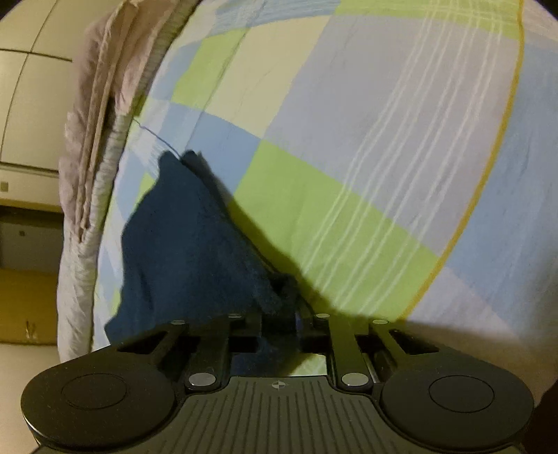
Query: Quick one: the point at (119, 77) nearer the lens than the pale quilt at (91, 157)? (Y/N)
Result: Y
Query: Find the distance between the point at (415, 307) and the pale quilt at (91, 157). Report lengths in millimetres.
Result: 845 mm
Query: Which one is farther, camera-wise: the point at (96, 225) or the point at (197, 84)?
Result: The point at (96, 225)
